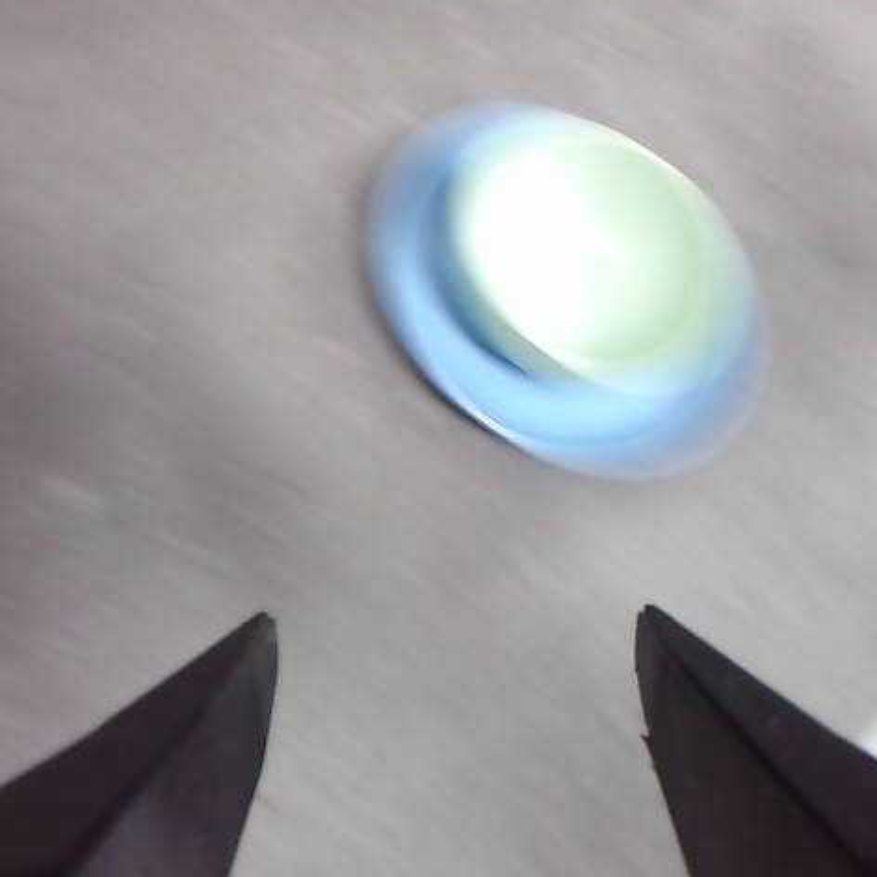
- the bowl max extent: 0.231 m.
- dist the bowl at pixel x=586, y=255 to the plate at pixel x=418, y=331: 0.119 m.
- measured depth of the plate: 0.388 m.
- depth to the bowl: 0.453 m.
